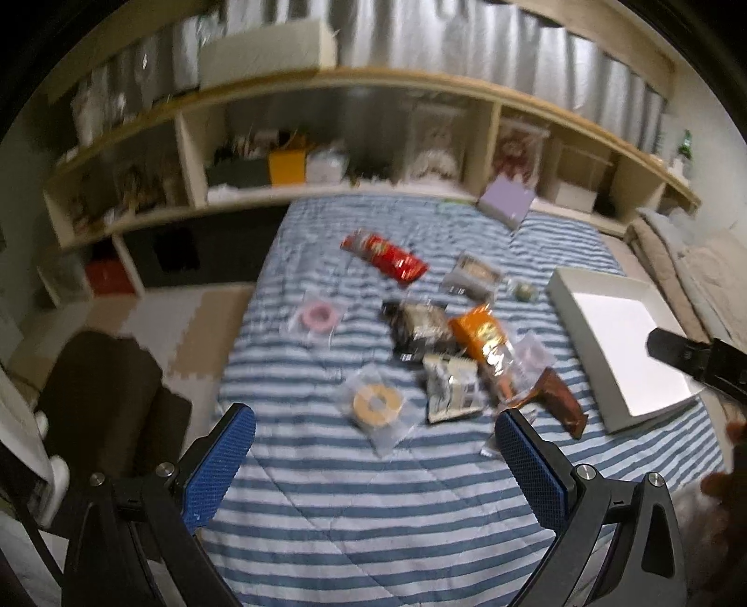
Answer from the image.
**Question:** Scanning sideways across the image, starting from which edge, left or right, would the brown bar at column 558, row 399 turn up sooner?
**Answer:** right

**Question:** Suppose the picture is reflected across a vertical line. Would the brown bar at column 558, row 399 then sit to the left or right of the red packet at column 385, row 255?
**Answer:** left

